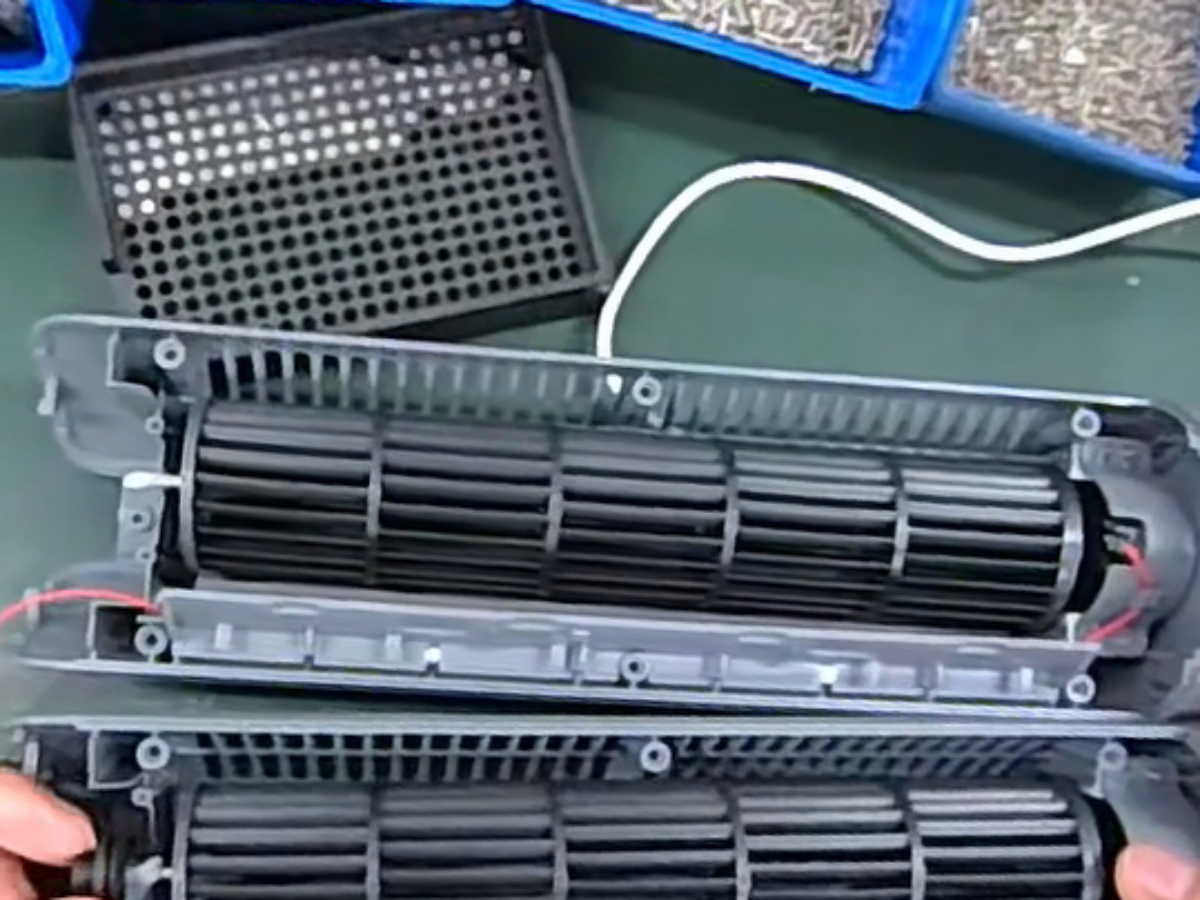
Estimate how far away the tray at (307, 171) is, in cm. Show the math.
Edge pixels: (94, 215), (574, 134)
True size ≈ 13.8 cm
Size in pixels = √((574 − 94)² + (215 − 134)²) = 487 px
Focal length ≈ 1310 px
Depth = focal length × true size ÷ size in pixels = 1310 × 13.8 ÷ 487 = 37.1 cm
